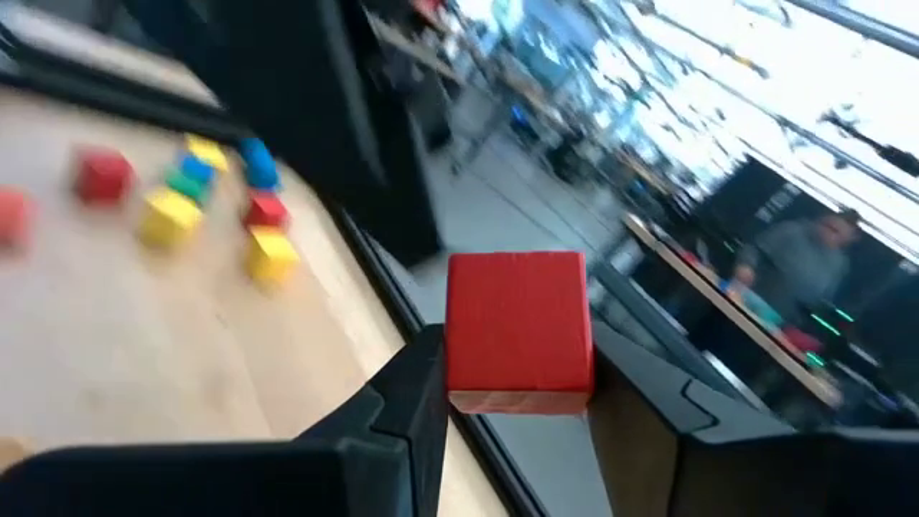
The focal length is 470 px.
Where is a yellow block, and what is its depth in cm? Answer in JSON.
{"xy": [170, 221], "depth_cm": 35.1}
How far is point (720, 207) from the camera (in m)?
3.224
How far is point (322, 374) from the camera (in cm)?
35.9
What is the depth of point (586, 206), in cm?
439.1
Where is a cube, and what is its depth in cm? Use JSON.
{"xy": [266, 213], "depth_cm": 43.0}
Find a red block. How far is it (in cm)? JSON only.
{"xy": [519, 316], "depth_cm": 9.2}
